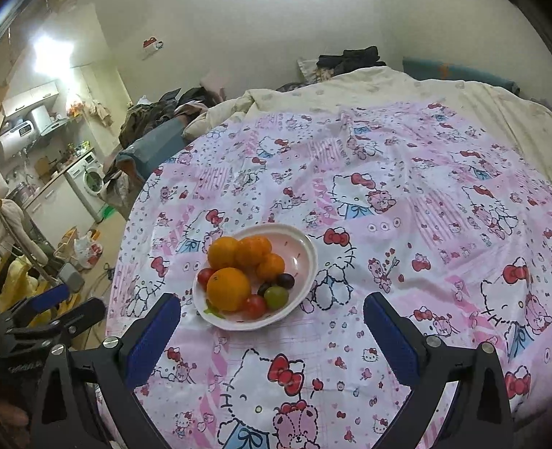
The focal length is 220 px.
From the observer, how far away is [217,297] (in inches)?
11.03

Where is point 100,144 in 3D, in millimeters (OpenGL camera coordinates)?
(-2337, 1102, -2172)

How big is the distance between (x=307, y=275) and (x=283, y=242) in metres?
0.087

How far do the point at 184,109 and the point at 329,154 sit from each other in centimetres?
76.5

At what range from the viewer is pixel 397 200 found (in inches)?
13.26

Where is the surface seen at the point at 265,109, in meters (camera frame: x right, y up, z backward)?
(-0.043, 0.503, -0.884)

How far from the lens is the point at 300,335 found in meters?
0.245

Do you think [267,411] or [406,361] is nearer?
[406,361]

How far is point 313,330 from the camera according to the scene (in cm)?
24.6

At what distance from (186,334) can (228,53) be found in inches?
66.69

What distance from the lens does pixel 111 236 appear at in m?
1.760

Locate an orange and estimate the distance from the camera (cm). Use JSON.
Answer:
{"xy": [228, 288], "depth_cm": 28.1}

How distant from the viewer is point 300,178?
48.6cm

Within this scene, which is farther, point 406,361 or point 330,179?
point 330,179

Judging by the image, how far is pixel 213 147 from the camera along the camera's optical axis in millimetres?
713

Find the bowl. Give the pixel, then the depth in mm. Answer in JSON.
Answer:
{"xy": [302, 250], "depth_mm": 334}

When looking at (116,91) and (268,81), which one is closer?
(268,81)

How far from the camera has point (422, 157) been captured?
0.419 meters

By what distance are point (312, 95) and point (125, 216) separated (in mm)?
1161
